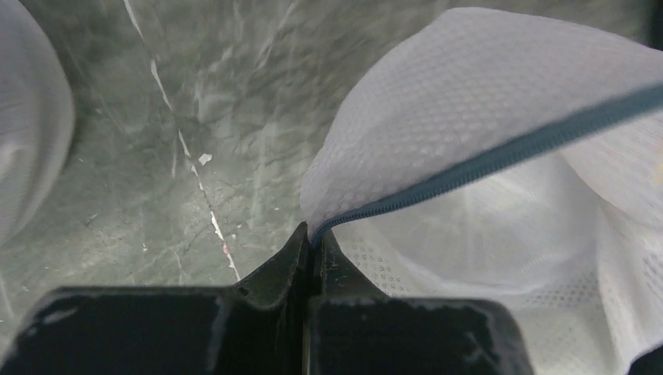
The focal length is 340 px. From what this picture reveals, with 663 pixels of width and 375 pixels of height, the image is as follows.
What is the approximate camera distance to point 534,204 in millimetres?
177

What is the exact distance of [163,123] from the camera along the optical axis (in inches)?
7.91

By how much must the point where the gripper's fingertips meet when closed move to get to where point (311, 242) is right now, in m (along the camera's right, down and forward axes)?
(0.000, 0.001, -0.034)

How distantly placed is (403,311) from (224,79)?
7.81 inches

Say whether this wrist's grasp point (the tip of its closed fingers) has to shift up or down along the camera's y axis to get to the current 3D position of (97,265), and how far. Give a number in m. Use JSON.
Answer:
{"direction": "down", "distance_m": 0.033}

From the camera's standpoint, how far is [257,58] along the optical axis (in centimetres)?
20.2

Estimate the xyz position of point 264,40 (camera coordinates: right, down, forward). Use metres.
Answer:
(-0.039, -0.089, 0.199)

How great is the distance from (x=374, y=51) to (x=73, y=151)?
0.629 ft

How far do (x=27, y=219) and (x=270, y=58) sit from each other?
154 millimetres

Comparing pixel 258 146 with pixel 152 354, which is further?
pixel 258 146

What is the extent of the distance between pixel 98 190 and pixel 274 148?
11.0 cm

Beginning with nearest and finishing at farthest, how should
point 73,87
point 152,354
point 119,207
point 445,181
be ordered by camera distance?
1. point 152,354
2. point 445,181
3. point 73,87
4. point 119,207

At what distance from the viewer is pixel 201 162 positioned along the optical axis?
21.6cm

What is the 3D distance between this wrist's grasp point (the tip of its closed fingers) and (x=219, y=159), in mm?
103

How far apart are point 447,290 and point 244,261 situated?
146 millimetres

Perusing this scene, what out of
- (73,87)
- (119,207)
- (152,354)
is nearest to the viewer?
(152,354)

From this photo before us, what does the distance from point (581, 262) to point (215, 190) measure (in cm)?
21.7

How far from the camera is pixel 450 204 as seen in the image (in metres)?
0.190

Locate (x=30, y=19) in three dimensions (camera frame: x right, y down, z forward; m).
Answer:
(-0.134, -0.076, 0.149)

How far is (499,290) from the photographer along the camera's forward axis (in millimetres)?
184

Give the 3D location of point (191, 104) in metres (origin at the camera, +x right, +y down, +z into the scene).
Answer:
(-0.083, -0.051, 0.201)

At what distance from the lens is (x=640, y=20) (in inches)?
10.73

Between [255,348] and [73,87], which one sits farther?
[73,87]

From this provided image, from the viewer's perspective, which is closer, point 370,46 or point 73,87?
point 73,87

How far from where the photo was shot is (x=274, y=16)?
196mm

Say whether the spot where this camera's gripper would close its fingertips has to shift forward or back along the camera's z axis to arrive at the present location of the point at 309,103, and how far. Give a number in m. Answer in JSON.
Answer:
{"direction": "forward", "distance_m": 0.072}

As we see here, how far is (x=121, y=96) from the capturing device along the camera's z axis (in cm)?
18.9
